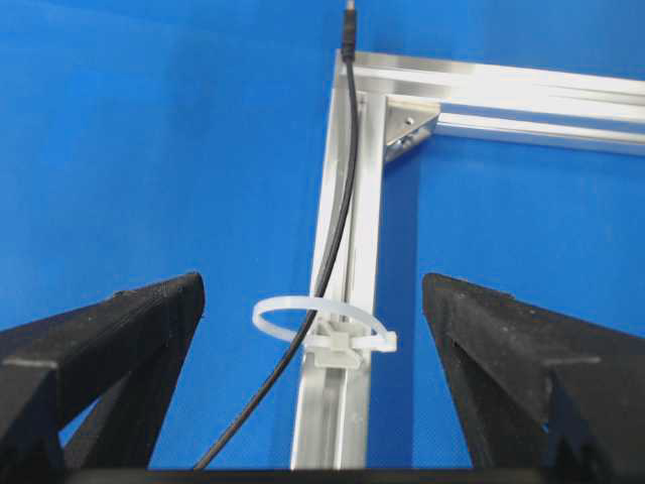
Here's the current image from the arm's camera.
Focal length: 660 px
Order the surface at (25, 31) and the surface at (273, 208) by distance to the camera: which is closest? surface at (273, 208)
Is it the case that the surface at (85, 225) lies farther from the camera than the surface at (167, 37)? True or false? false
need distance the surface at (167, 37) to the surface at (273, 208)
Use centimeters. 13.4
